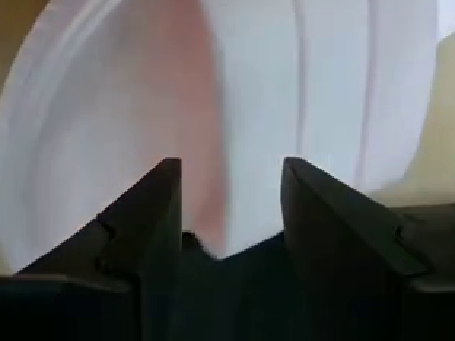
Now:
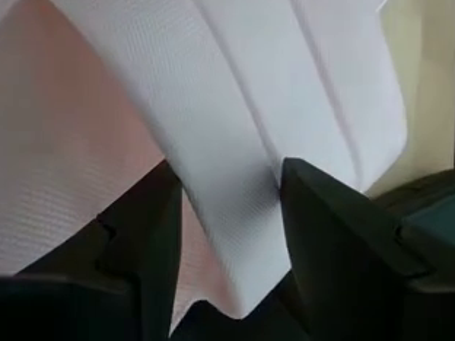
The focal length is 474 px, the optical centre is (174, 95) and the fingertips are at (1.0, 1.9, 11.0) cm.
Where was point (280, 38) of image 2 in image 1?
[348, 54]
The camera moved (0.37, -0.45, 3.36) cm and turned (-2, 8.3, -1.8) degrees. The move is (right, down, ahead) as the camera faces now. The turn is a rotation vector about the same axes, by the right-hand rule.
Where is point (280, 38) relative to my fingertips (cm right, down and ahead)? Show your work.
Same point in image 1: (348, 54)
Lens distortion: small
Without the rotation = (348, 54) rotated by (2, -8.3, 1.8) degrees = (275, 44)
Disparity in y = 44 − 38 = 6 px, too small to triangulate
Estimated depth ≈ 11.1 cm
Right of the camera = (x − centre x) × depth ÷ focal length = (280 − 174) × 11.1 ÷ 474 = 2.5 cm
Down from the camera = (y − centre y) × depth ÷ focal length = (38 − 95) × 11.1 ÷ 474 = -1.3 cm
From the fingertips = (right, down, depth) − fingertips = (2.5, -1.3, 11.1) − (1.0, 1.9, 11.0) = (1.5, -3.2, 0.1) cm
Between the fingers? no
